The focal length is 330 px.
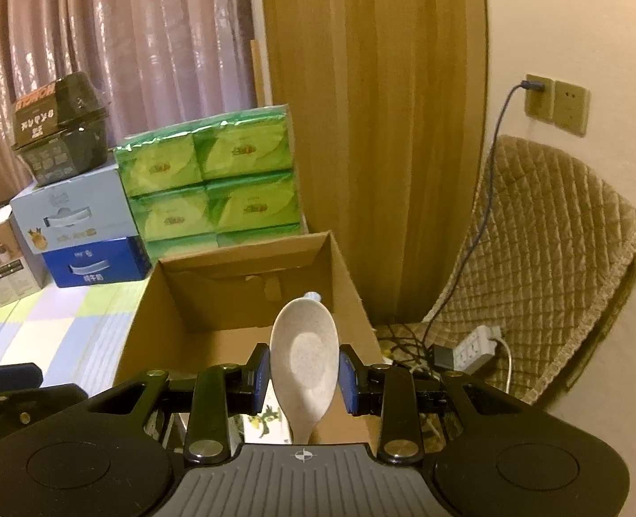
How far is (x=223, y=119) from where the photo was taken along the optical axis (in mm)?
414

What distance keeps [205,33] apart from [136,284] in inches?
44.15

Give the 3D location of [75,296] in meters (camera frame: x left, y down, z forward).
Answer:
(0.454, 0.067, 0.503)

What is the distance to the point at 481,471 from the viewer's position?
46 mm

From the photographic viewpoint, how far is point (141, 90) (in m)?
1.184

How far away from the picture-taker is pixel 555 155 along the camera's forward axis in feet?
1.475

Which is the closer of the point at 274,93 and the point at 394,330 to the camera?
the point at 274,93

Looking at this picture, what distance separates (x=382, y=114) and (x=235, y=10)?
92.5 cm

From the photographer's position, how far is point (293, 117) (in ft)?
2.018

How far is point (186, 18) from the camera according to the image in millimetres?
1035

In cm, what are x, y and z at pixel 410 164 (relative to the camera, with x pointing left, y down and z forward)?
(-21.1, -21.2, 71.6)

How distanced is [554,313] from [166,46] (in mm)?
1554

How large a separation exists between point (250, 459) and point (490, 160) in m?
0.710

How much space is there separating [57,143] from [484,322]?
0.889 meters

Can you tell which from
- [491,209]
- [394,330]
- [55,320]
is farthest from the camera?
[394,330]

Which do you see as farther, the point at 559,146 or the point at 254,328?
the point at 559,146

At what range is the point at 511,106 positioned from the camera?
57.7 cm

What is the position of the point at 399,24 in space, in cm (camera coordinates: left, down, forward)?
(-16.9, -47.3, 53.8)

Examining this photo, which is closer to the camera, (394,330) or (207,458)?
(207,458)

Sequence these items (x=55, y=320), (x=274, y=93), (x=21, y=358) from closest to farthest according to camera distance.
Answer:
(x=21, y=358) → (x=55, y=320) → (x=274, y=93)

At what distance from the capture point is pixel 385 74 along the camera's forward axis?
594 millimetres

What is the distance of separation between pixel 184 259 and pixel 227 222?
0.427ft

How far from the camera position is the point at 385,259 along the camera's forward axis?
2.788 feet
